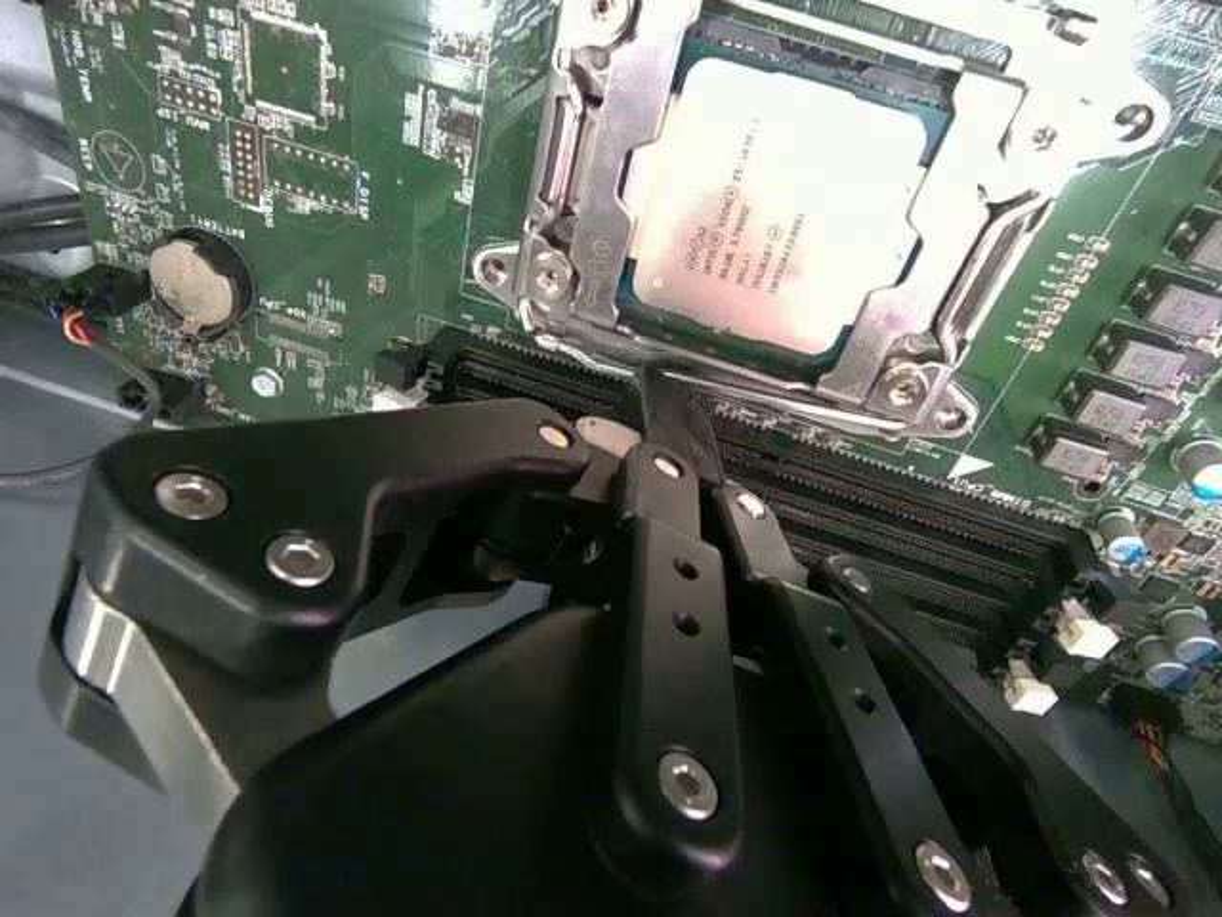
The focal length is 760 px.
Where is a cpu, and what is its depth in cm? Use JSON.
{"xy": [783, 201], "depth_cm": 12.6}
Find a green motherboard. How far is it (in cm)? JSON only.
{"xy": [346, 213], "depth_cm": 15.5}
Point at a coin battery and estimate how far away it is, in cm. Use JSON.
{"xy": [201, 281], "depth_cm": 16.5}
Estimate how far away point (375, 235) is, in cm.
15.6
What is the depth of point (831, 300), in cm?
13.4
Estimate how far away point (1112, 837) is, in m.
0.087
